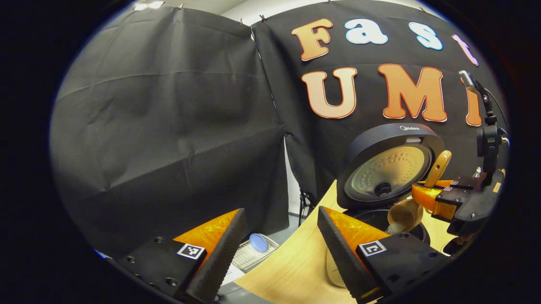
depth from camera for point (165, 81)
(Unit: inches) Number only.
16.5
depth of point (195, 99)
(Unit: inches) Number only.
21.2
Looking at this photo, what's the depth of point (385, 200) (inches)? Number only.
12.2
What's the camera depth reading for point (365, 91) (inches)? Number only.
23.7
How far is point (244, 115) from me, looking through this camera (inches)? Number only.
30.5
